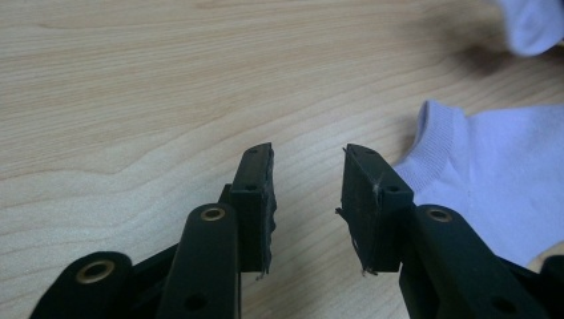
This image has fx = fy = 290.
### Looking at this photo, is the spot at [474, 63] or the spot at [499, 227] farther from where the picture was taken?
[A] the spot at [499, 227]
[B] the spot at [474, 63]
[B] the spot at [474, 63]

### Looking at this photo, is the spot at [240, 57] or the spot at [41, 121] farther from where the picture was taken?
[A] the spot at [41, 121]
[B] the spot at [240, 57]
[B] the spot at [240, 57]

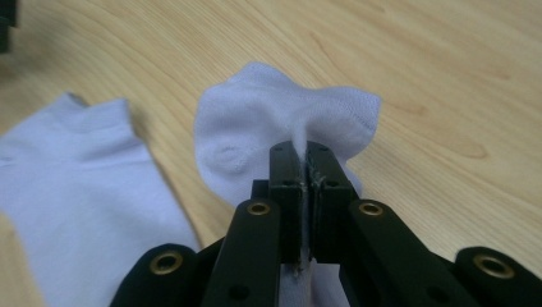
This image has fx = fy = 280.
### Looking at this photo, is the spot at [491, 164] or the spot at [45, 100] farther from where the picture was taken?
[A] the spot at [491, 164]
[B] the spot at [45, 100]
[B] the spot at [45, 100]

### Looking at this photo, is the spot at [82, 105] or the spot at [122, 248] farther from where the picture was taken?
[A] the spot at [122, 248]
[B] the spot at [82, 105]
[B] the spot at [82, 105]

